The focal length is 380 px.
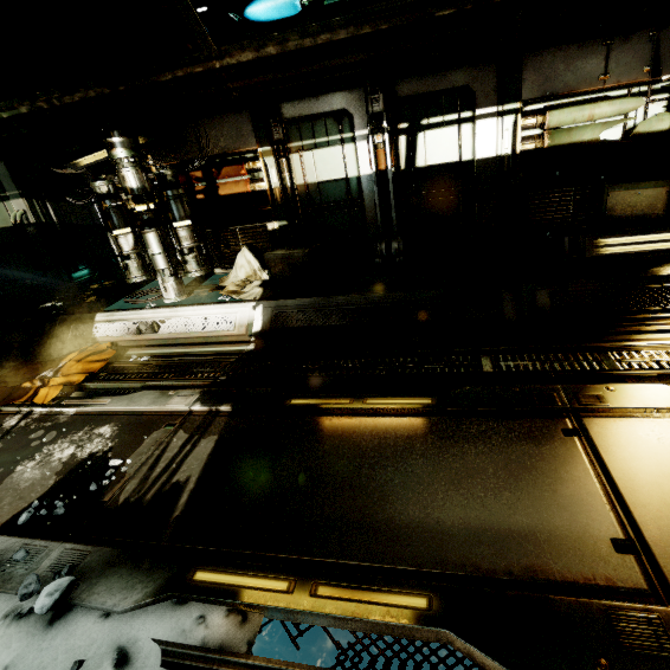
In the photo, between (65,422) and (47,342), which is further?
(47,342)

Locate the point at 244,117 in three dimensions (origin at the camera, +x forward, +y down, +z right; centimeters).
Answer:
(616, -354, -146)

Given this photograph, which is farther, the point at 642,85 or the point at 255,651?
the point at 642,85

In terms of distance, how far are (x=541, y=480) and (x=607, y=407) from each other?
0.99 meters

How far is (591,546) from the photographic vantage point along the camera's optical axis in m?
2.08

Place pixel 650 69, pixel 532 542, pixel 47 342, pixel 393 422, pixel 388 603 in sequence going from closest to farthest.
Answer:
pixel 388 603
pixel 532 542
pixel 393 422
pixel 650 69
pixel 47 342

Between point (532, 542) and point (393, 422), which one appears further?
point (393, 422)

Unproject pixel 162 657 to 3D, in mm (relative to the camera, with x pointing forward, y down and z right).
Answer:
(1970, 1612, -857)

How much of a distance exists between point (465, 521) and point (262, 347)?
11.4 feet

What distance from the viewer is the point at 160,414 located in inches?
161

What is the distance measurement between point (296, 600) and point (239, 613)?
1.10 ft

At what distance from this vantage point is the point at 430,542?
2.28 m

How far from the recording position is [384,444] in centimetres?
309

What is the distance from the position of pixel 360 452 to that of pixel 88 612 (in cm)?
191

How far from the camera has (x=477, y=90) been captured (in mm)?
5243

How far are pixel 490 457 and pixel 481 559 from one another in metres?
0.81

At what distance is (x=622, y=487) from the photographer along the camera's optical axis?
2.37 m

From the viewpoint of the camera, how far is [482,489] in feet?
8.34

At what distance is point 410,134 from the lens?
225 inches

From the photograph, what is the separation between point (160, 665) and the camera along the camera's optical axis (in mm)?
1939

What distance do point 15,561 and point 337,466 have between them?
7.30 ft

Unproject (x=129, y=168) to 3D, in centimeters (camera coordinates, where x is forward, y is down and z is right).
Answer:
(541, -234, -287)

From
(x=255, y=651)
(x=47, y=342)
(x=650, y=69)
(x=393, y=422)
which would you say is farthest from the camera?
(x=47, y=342)
